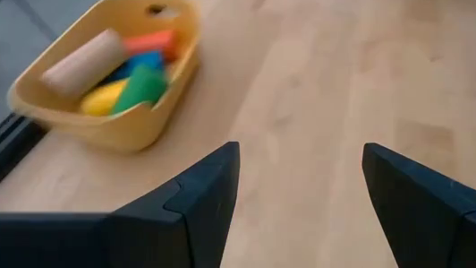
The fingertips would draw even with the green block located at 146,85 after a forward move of 12.0 cm.
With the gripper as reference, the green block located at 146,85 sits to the left.
